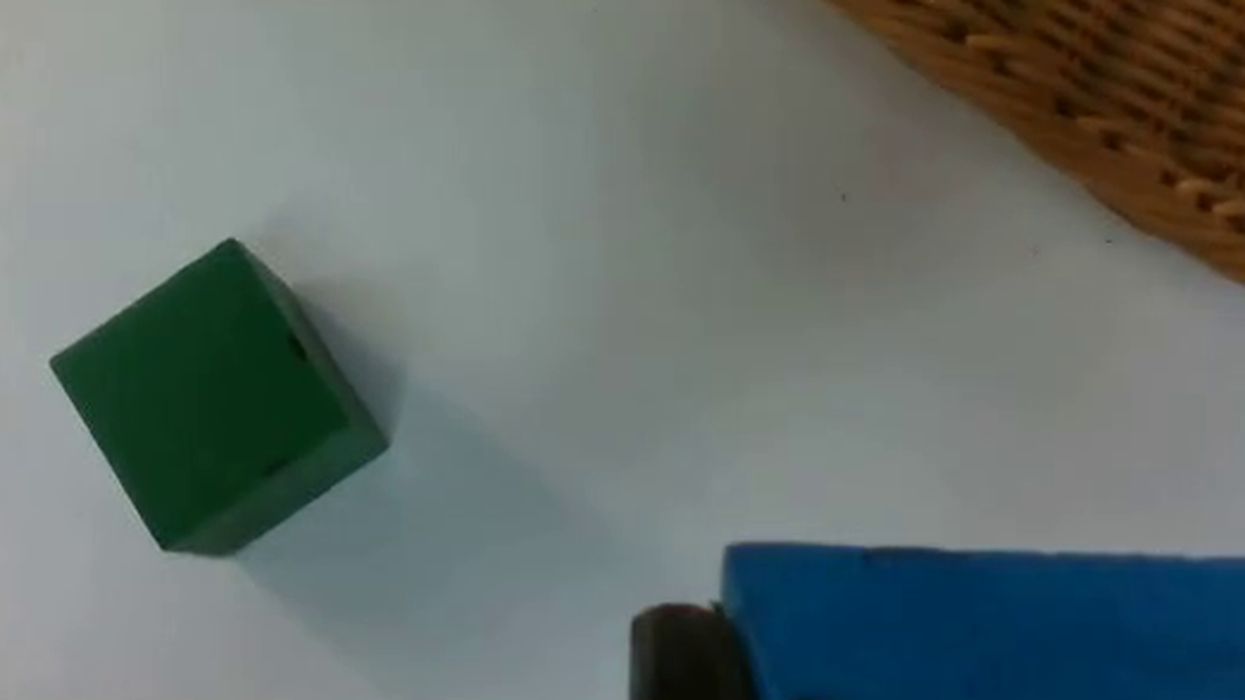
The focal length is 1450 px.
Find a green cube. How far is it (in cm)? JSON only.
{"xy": [215, 403], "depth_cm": 30.8}
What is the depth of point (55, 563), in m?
0.354
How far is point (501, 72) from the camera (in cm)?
36.6
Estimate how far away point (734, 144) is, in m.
0.355
